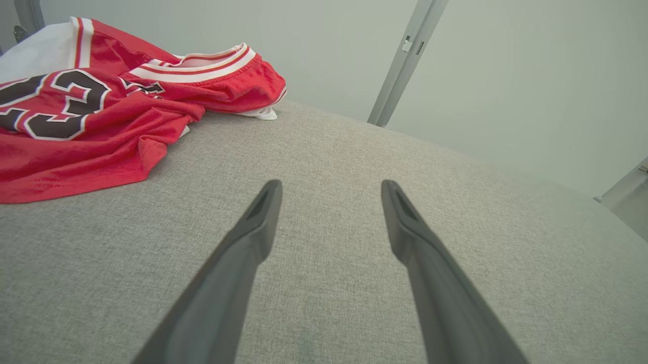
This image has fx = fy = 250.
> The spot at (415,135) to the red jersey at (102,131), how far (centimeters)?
approximately 80.3 cm
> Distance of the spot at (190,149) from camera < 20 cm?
no
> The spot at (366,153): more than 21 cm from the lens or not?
yes
